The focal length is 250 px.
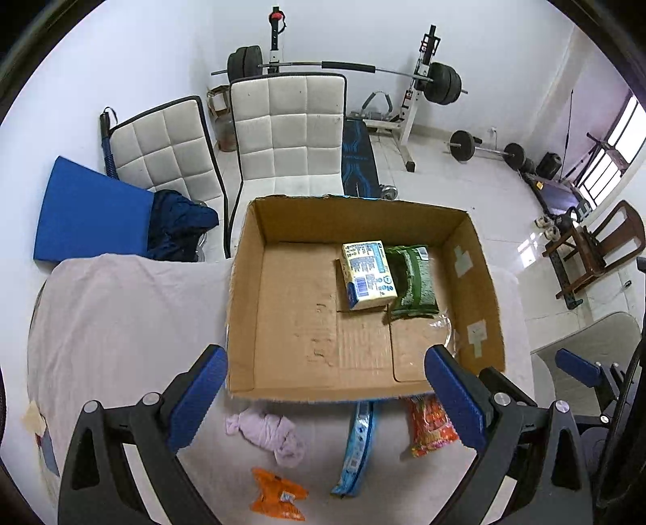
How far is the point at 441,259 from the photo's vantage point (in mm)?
405

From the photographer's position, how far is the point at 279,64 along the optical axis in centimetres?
106.4

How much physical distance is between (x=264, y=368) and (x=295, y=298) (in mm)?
110

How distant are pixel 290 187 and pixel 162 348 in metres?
0.726

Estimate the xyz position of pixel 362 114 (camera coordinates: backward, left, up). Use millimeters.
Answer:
(-1629, -288, 1242)

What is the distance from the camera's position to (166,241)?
0.681 m

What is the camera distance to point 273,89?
615 mm

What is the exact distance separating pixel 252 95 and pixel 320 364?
78.3cm

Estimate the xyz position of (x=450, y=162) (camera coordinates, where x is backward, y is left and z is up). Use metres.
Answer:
(-1.734, -1.045, 0.924)

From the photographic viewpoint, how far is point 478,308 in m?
0.304

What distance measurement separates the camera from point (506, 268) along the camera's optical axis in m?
1.281

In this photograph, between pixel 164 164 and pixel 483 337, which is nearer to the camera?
pixel 483 337

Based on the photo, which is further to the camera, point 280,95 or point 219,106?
point 219,106

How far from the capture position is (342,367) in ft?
1.064

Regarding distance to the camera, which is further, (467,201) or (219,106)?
(467,201)

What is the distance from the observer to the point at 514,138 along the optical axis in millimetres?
1696

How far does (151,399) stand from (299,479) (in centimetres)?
29.7

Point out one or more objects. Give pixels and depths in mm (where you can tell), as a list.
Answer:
- open cardboard box (246, 291): 303 mm
- blue pouch (357, 448): 267 mm
- lilac cloth (269, 434): 274 mm
- blue mat (89, 210)
- orange packet (279, 495)
- pale yellow tissue pack (368, 275): 344 mm
